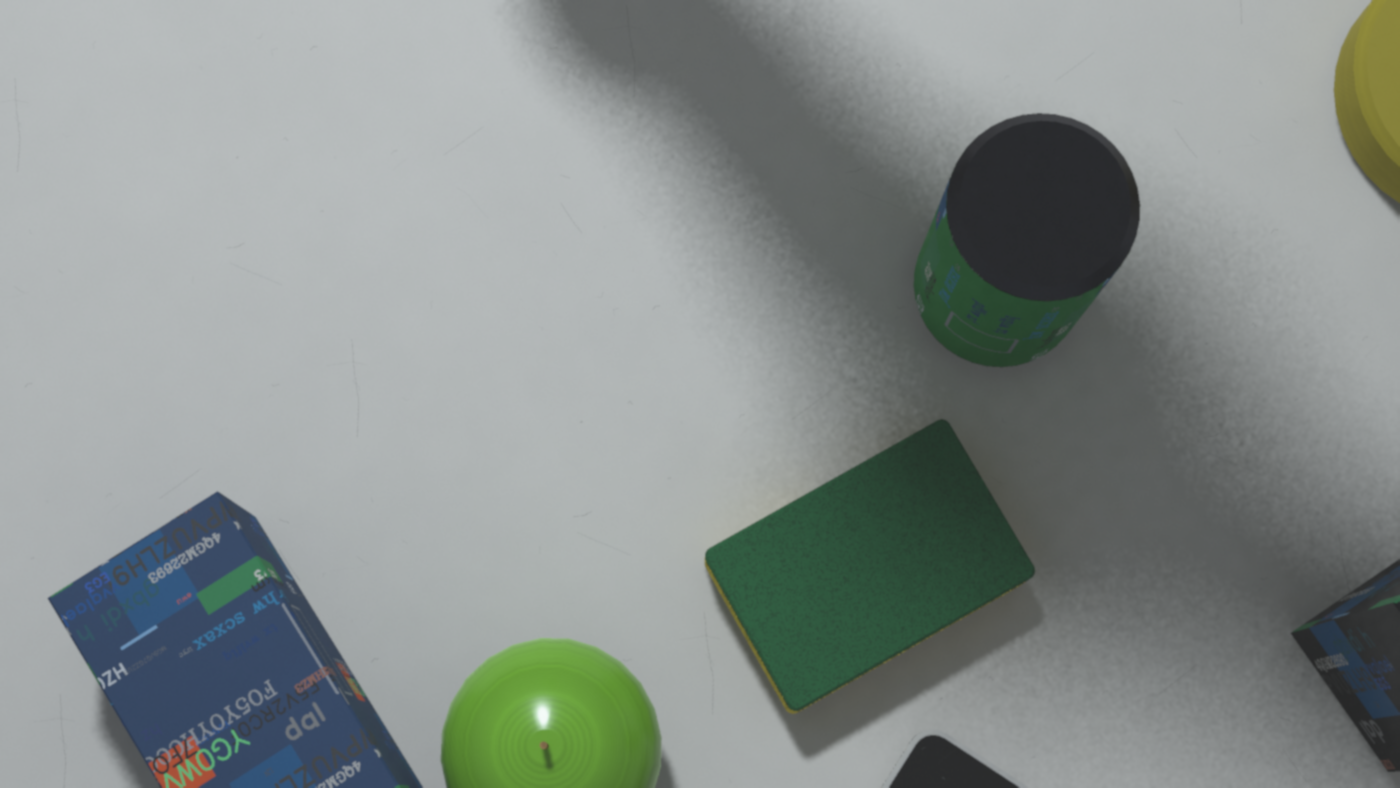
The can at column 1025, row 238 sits 29 in from the camera.
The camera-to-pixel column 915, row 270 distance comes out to 34 in.
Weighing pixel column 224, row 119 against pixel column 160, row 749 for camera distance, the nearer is pixel column 160, row 749.
